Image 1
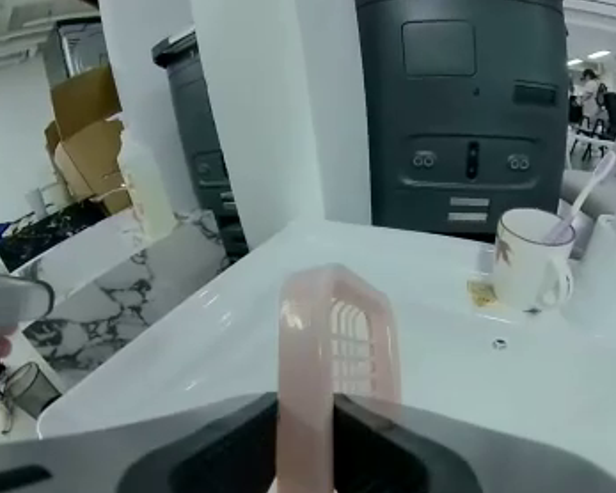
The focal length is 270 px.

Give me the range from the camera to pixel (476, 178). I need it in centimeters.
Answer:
roughly 57.3 centimetres
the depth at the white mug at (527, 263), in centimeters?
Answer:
roughly 21.3 centimetres
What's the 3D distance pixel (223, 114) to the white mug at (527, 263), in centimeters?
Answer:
roughly 50.8 centimetres
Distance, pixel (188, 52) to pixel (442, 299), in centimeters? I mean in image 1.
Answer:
roughly 104.9 centimetres
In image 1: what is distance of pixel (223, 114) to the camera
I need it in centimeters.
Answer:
roughly 45.5 centimetres
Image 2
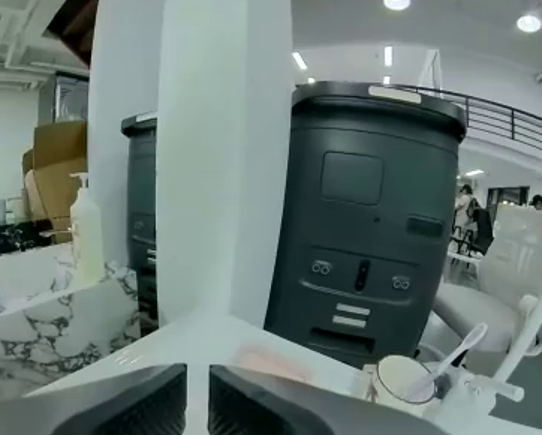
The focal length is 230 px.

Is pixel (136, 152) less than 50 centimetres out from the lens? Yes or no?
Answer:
no
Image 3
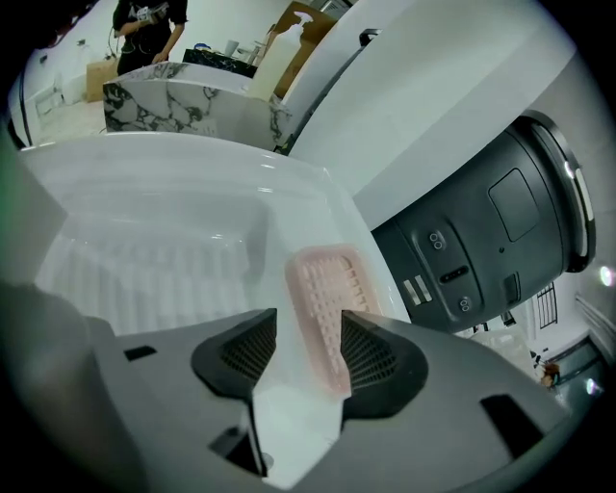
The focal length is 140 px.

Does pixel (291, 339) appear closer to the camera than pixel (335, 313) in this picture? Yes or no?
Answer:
yes
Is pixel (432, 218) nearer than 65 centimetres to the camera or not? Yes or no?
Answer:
yes
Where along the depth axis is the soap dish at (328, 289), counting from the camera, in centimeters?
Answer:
roughly 12.9 centimetres
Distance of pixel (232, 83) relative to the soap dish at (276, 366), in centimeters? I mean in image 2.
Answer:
roughly 45.9 centimetres
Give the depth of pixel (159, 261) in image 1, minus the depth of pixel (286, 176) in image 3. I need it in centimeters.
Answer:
33.8 centimetres
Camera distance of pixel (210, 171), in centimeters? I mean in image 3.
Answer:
roughly 11.4 centimetres
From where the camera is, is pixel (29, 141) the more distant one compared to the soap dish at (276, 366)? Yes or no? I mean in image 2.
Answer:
yes
